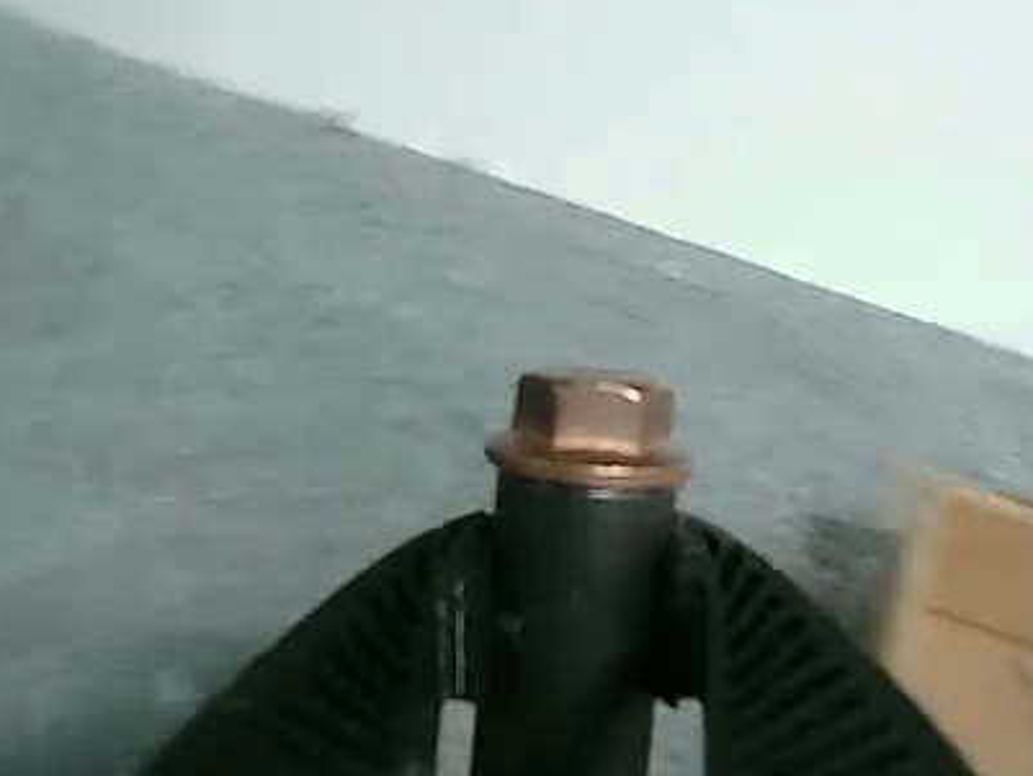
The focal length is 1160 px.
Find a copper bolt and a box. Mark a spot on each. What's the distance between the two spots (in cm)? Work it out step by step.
Copper bolt: pixel (588, 426), depth ~ 11.5 cm
Box: pixel (1029, 630), depth ~ 29.8 cm
Difference in the image plane ~ 12.5 cm
Depth difference = 29.8 - 11.5 = 18.3 cm
Total distance = sqrt(difference in the image plane**2 + depth difference**2) = sqrt(12.5**2 + 18.3**2) = 22.2 cm
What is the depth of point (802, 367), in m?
0.402
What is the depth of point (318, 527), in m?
0.284
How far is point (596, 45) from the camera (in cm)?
43.8
